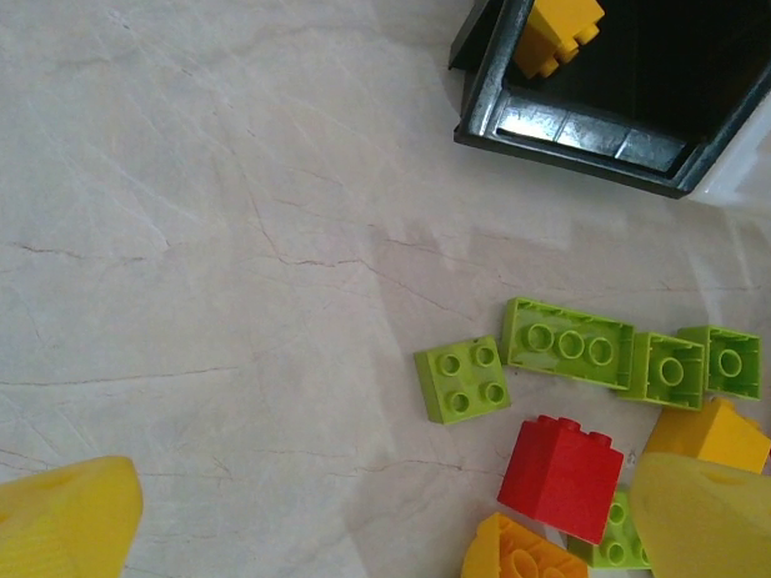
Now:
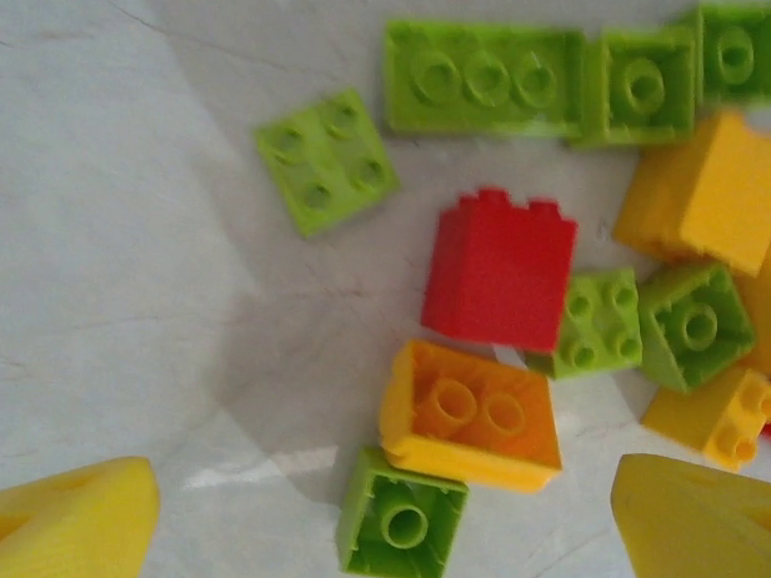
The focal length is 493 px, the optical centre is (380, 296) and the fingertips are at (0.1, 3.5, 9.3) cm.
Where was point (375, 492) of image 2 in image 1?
out of view
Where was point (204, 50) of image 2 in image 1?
[397, 287]
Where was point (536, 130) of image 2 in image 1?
[596, 380]
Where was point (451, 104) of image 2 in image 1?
[544, 352]
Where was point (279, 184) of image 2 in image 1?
[432, 385]
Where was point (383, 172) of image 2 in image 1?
[502, 394]
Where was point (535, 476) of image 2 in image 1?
out of view
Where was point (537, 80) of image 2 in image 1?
[601, 348]
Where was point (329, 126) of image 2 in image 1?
[475, 358]
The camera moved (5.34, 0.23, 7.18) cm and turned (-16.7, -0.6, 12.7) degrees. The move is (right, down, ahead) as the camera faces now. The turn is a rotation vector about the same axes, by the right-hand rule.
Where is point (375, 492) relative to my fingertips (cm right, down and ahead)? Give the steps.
Same point in image 1: out of view, so can't triangulate
Depth ~ 14.9 cm
Right of the camera = (x - centre x) * depth / focal length = (375 - 380) * 14.9 / 493 = -0.2 cm
Down from the camera = (y - centre y) * depth / focal length = (492 - 296) * 14.9 / 493 = 5.9 cm
Offset = (right, down, depth) - fingertips = (-0.2, 5.9, 14.9) - (0.1, 3.5, 9.3) = (-0.3, 2.4, 5.6) cm
Would the fingertips close on that exact spot? no
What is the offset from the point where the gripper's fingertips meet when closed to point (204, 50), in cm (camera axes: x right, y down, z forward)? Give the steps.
Same point in image 1: (397, 287)
Lens distortion: small
Corrected for the turn = (397, 287) rotated by (16.7, 0.6, -12.7) degrees = (384, 135)
Parallax in x = 384 - 204 = 180 px
Pixels from centre = 384 - 380 = 4 px
Depth = (focal length * move right - pixels from centre * move ahead) / parallax = (493 * 5.34 - 4 * 7.18) / 180 = (2632.62 - 28.72) / 180 = 2603.9 / 180 = 14.5 cm
Right of the camera = (x - centre x) * depth / focal length = (204 - 380) * 14.5 / 493 = -5.2 cm
Down from the camera = (y - centre y) * depth / focal length = (50 - 296) * 14.5 / 493 = -7.2 cm
Offset = (right, down, depth) - fingertips = (-5.2, -7.2, 14.5) - (0.1, 3.5, 9.3) = (-5.3, -10.7, 5.2) cm
Would the fingertips close on that exact spot? no
